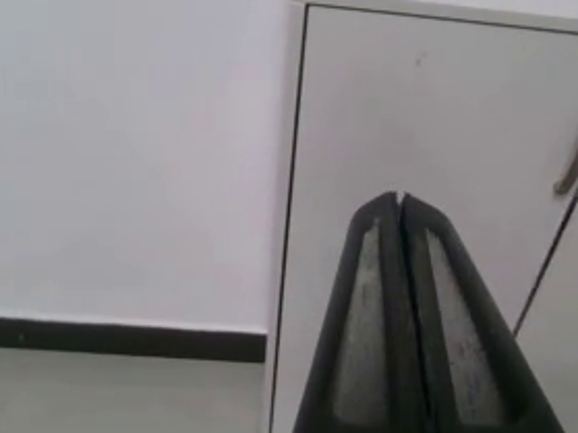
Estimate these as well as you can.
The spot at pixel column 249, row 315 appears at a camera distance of 104.9 cm.
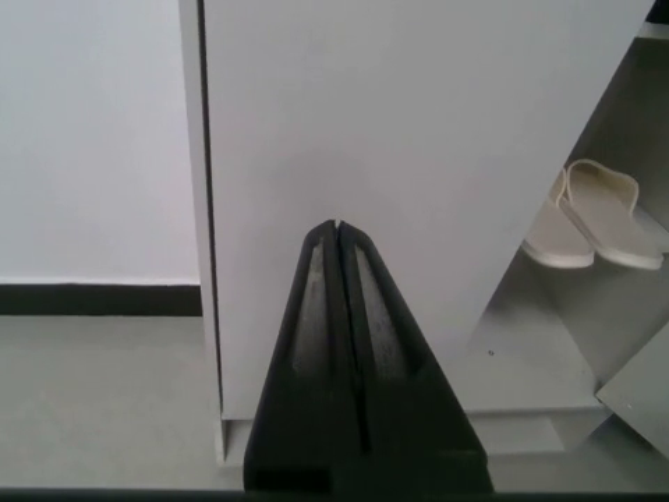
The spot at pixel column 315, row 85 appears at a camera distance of 23.7 cm.
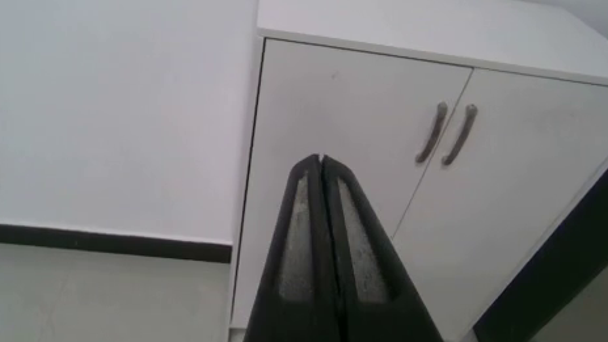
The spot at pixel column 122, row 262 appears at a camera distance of 103.7 cm.
